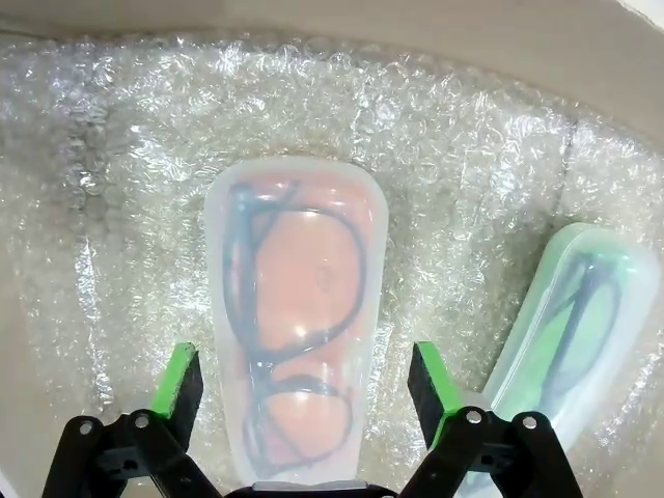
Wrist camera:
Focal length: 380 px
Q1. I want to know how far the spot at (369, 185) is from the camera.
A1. roughly 138 mm

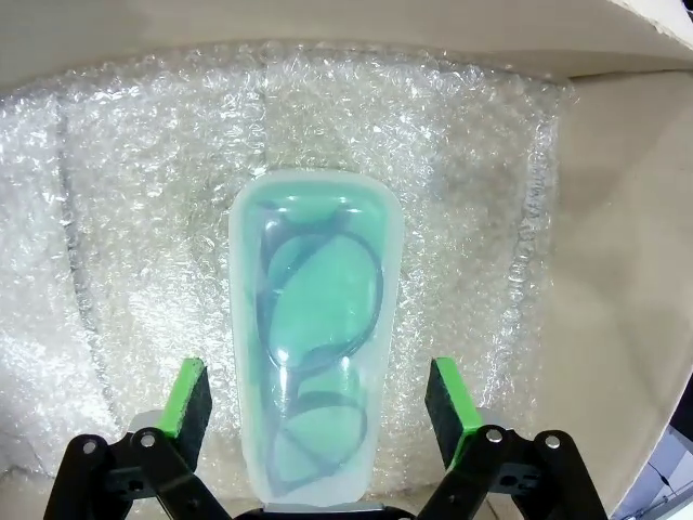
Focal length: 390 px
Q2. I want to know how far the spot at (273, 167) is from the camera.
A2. roughly 144 mm

